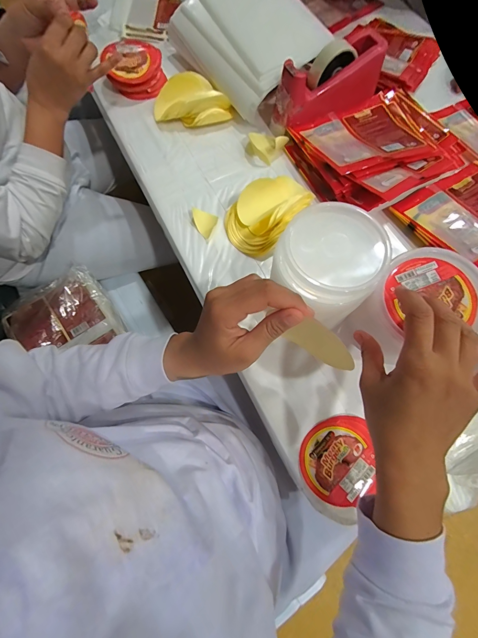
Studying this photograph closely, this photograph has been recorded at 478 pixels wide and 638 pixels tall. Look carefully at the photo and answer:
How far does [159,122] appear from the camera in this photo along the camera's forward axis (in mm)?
551

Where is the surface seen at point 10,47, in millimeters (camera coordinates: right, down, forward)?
(-387, -460, 493)

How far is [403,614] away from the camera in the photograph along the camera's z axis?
22.1 centimetres

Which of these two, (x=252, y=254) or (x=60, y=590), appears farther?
(x=252, y=254)

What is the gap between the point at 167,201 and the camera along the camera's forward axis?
50.0 cm

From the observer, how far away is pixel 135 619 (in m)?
0.175

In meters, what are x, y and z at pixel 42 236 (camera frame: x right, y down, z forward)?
(-0.340, -0.142, 0.503)

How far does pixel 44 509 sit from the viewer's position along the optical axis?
17.9 cm

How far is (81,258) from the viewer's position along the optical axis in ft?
2.083

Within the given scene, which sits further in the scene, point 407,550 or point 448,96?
point 448,96

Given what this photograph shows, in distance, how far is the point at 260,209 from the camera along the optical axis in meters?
0.466

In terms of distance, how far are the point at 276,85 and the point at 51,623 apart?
677 mm

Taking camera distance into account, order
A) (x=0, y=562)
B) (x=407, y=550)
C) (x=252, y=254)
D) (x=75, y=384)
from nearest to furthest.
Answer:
(x=0, y=562) < (x=407, y=550) < (x=75, y=384) < (x=252, y=254)

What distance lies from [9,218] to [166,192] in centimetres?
24.4

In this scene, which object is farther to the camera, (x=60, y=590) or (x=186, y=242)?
(x=186, y=242)

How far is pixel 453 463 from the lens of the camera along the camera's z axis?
0.369 m

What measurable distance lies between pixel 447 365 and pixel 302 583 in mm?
424

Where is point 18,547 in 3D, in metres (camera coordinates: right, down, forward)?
(-0.119, 0.123, 0.157)

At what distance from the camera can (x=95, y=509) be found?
199 mm

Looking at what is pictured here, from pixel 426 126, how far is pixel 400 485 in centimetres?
60.8

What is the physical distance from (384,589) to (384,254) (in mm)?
303

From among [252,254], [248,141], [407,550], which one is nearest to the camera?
[407,550]

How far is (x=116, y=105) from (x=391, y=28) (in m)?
0.614
